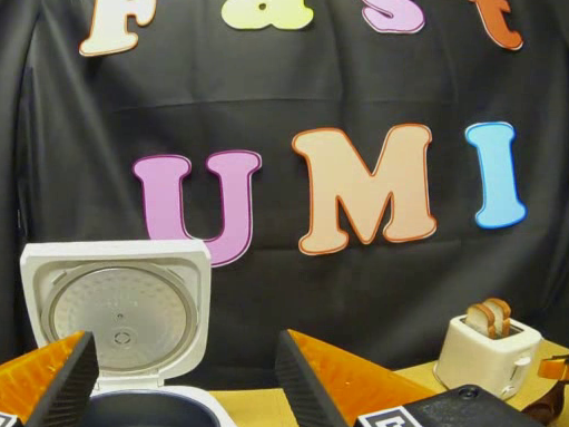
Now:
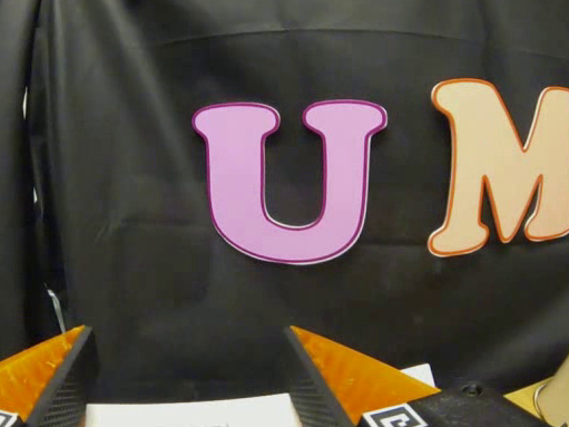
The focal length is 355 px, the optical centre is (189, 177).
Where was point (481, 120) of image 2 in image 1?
[332, 157]
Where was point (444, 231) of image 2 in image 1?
[310, 237]
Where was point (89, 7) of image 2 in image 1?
[58, 79]
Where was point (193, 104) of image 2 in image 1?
[132, 156]
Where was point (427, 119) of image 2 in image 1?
[292, 159]
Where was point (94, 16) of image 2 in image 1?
[62, 87]
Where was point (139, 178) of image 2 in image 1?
[96, 208]
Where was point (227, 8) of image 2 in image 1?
[156, 86]
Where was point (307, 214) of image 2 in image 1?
[213, 231]
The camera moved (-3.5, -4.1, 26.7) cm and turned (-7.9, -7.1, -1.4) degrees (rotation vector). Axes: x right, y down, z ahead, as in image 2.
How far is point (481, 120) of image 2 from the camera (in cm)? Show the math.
In image 1: (332, 157)
Lens distortion: too large to triangulate
Depth ≈ 39.1 cm
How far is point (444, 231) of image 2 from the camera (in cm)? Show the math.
In image 1: (310, 237)
Lens distortion: too large to triangulate
Depth ≈ 43.7 cm
